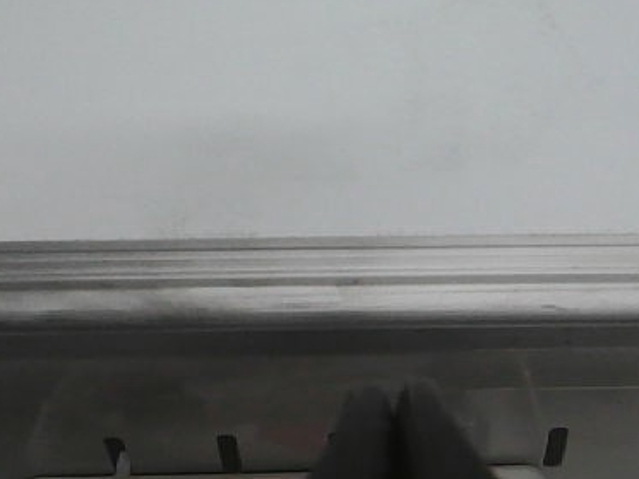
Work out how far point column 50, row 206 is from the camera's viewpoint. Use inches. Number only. 8.1
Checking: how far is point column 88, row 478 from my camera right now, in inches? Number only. 12.8
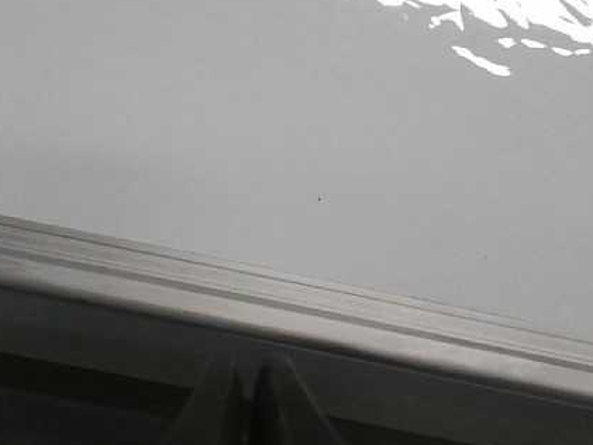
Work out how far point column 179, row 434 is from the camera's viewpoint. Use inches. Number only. 3.4
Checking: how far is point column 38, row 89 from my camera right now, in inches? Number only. 7.7
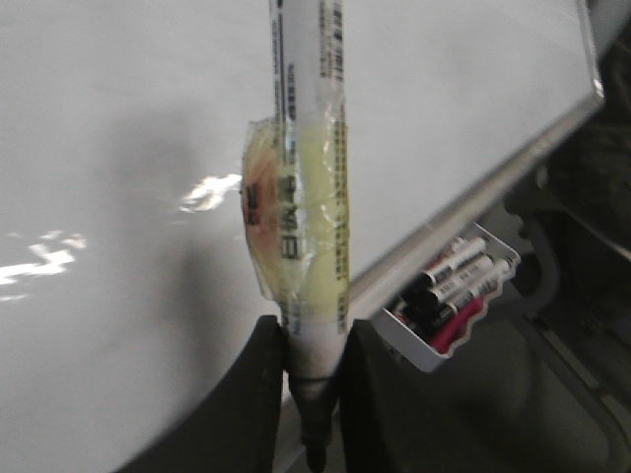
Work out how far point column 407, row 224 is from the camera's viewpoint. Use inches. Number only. 9.1
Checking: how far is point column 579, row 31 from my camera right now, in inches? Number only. 21.1
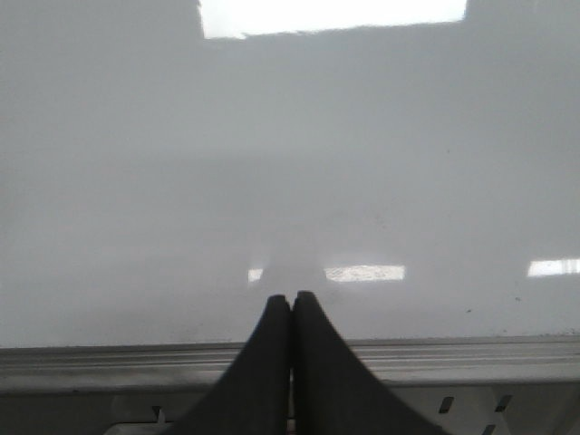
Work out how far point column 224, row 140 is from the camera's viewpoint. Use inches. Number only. 8.4
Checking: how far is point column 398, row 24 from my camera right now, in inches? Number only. 8.1
